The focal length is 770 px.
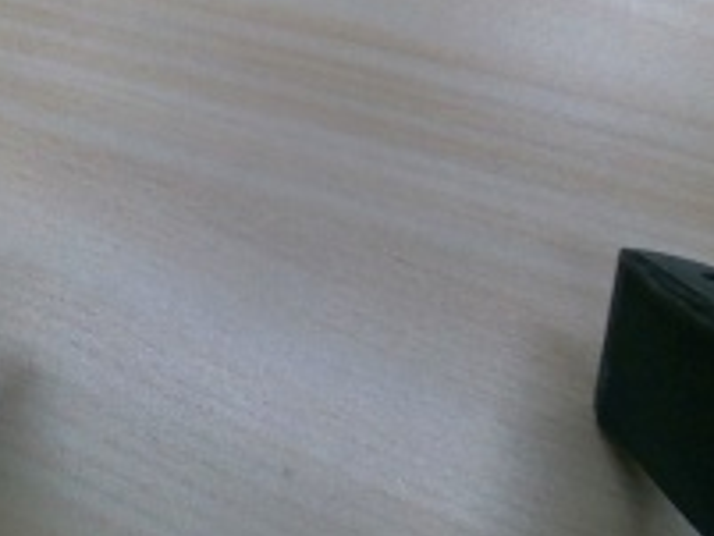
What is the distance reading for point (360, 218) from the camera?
0.420 ft

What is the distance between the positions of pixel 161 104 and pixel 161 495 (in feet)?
0.221

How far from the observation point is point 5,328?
11.1 cm

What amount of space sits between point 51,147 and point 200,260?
0.034 metres

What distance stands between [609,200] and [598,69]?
0.094ft

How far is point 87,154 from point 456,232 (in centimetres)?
6.3

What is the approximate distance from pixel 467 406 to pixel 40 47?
98mm

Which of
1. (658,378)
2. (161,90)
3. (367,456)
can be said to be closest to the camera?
(658,378)

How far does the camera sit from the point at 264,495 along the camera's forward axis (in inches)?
4.17

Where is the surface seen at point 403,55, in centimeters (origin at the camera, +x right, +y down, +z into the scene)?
(0.8, -3.9, 14.5)

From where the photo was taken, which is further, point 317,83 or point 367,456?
point 317,83

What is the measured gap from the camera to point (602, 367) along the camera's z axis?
0.116 metres

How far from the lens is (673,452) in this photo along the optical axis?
0.289ft

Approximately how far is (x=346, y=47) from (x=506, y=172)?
0.037m

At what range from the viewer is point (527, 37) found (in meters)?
0.150

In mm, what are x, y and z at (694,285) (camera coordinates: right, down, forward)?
(34, 2, 87)

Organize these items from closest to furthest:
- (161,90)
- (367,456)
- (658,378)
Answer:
(658,378), (367,456), (161,90)

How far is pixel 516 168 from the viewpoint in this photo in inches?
5.37

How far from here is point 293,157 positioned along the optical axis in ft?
0.431

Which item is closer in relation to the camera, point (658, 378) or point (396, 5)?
point (658, 378)

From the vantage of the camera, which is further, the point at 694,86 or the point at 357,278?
the point at 694,86

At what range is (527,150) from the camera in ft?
0.454

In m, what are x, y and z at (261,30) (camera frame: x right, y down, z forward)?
(-0.018, -0.045, 0.144)
